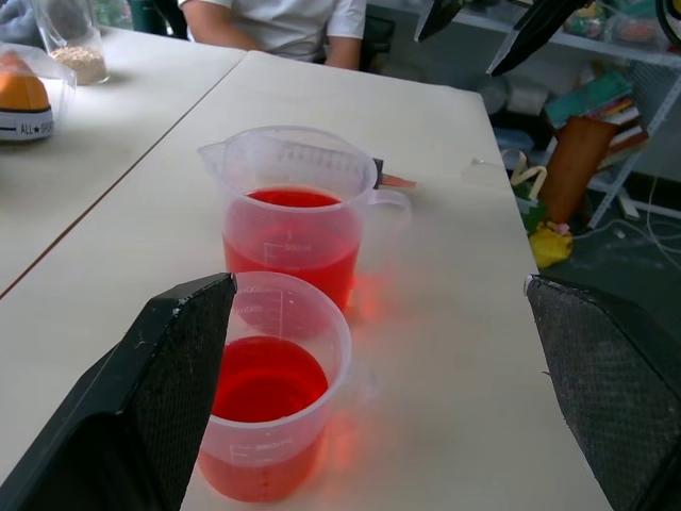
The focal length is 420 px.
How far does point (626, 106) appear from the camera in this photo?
128.3 centimetres

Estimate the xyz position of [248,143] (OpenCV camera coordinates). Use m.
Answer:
(-0.059, -0.073, 0.266)

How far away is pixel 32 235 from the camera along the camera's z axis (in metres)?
0.309

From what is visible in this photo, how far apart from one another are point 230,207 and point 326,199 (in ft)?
0.231

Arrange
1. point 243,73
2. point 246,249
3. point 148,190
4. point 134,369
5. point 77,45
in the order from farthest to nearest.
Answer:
point 243,73, point 77,45, point 148,190, point 246,249, point 134,369

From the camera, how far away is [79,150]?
0.398m

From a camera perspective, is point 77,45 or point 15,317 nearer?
point 15,317

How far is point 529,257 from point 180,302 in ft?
1.165

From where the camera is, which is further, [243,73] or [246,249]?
[243,73]

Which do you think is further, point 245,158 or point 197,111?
point 197,111

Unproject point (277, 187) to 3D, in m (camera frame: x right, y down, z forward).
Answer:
(-0.043, -0.047, 0.284)

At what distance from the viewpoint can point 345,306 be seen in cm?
29.7

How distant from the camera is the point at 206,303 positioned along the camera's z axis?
83mm

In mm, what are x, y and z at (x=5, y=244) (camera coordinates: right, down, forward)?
(-243, -10, 299)

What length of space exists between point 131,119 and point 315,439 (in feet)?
1.374

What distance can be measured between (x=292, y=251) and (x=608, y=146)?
4.785ft

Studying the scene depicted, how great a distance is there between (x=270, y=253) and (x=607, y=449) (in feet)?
0.606

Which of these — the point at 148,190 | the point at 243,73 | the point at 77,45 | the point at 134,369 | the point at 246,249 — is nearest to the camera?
the point at 134,369

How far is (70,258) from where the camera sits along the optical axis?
0.298m

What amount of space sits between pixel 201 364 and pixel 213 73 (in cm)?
59.9

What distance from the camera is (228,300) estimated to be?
98 mm

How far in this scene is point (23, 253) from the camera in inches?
11.63

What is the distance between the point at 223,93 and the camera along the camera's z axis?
543 mm
